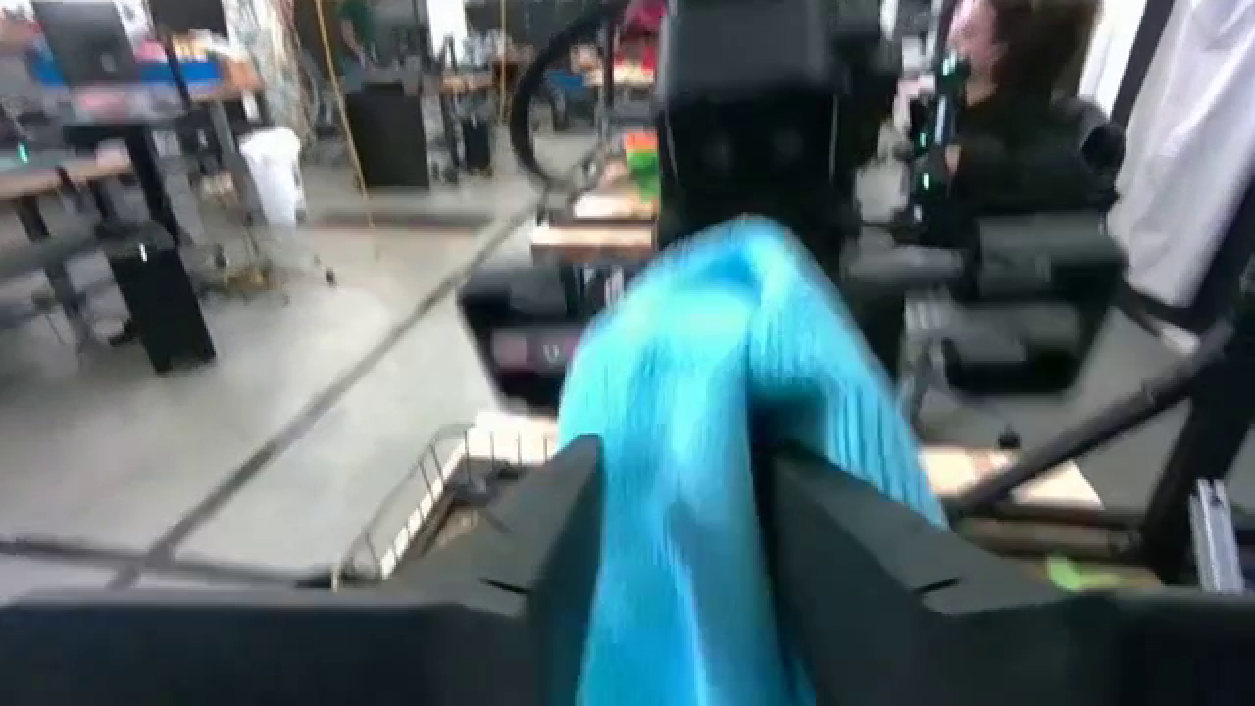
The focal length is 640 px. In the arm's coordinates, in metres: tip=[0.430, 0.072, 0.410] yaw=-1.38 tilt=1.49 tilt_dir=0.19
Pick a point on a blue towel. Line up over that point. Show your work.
Blue towel: pixel (726, 342)
Going straight down, the gripper lands at: (690, 469)
Offset right in the image ≈ 0.006 m
Offset up in the image ≈ 0.004 m
Image right, in the arm's axes = (cos(yaw), sin(yaw)) = (cos(-1.38), sin(-1.38)) = (0.190, -0.982)
Image up, in the arm's axes = (-sin(yaw), cos(yaw)) = (0.982, 0.190)
Move = offset right · image right + offset up · image up = 0.006 · (0.190, -0.982) + 0.004 · (0.982, 0.190) = (0.005, -0.005) m
Goal = tip + move = (0.430, 0.072) + (0.005, -0.005) = (0.435, 0.067) m
Distance to move = √(0.005² + (-0.005)²) = 0.007 m
Lined up to begin with (within 0.02 m)? 0.007 < 0.02, so yes
